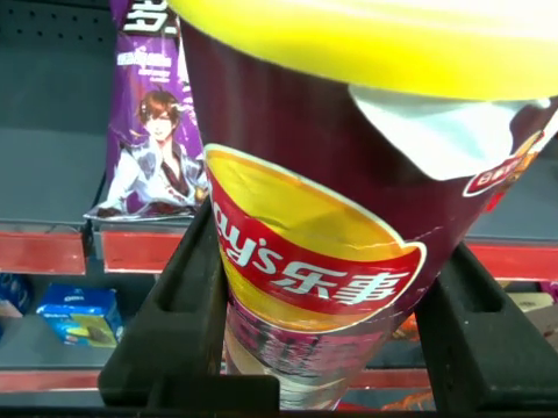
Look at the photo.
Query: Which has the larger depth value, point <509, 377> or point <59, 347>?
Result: Point <59, 347>.
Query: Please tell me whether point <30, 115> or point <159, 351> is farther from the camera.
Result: Point <30, 115>.
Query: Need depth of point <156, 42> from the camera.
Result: 30 centimeters.
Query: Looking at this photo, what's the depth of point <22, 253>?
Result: 35 centimeters.
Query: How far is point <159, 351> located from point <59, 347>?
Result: 70 centimeters.
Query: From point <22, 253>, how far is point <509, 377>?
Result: 39 centimeters.
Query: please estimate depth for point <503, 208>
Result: 42 centimeters.
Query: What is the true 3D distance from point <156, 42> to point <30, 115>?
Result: 23 centimeters.
